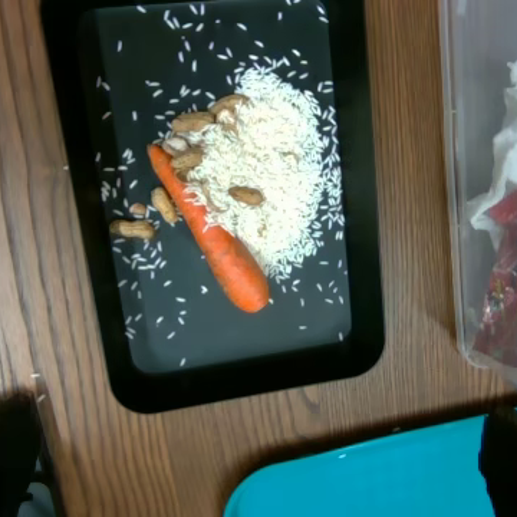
gap fingertips the carrot @ column 239, row 275 (inches): 8.6
fingertip-nearest of the teal tray @ column 401, row 474, the black tray @ column 309, row 342: black tray
